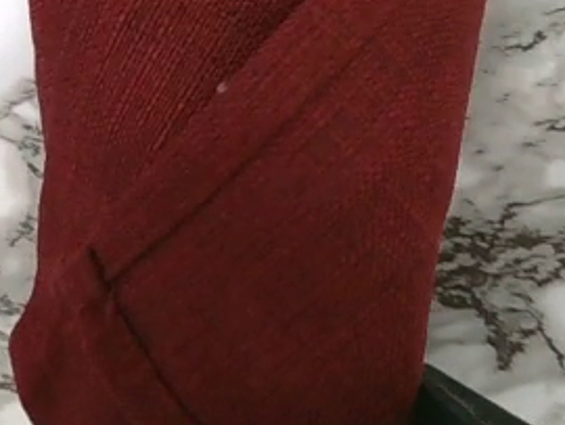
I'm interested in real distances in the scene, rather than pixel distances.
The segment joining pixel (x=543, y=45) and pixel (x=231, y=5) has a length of 0.060 m.
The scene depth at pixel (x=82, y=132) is 0.128 m.
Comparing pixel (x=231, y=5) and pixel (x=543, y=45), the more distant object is pixel (x=543, y=45).
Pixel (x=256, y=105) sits 0.118 m from the camera.
